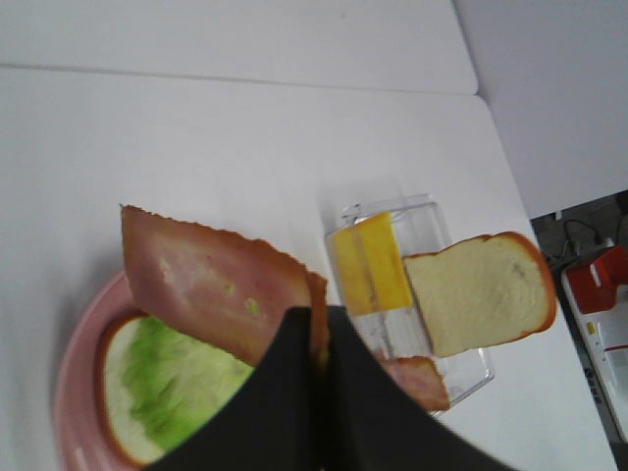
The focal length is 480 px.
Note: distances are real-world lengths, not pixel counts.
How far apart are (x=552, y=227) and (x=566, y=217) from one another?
0.168 metres

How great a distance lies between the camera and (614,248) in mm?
2014

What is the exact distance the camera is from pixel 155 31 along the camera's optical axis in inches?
16.84

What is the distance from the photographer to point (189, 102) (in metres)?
0.427

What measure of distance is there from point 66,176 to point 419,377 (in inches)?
12.20

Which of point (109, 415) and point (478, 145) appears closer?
point (109, 415)

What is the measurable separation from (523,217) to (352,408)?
727 millimetres

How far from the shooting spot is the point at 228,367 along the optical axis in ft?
1.129

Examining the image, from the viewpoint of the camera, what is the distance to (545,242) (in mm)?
2373

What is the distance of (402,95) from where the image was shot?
634mm

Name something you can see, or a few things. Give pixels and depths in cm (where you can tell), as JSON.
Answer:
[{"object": "lettuce", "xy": [183, 379], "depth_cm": 32.3}, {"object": "bacon strip", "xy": [211, 284]}]

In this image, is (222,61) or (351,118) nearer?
(222,61)

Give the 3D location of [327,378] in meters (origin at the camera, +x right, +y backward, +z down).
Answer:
(0.003, -0.093, 0.032)

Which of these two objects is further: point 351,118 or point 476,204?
point 476,204

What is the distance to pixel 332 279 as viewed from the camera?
465 mm

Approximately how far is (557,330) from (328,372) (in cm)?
70.9

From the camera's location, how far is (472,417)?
0.531 meters

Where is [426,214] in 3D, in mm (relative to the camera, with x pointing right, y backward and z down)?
(137, -582, 0)
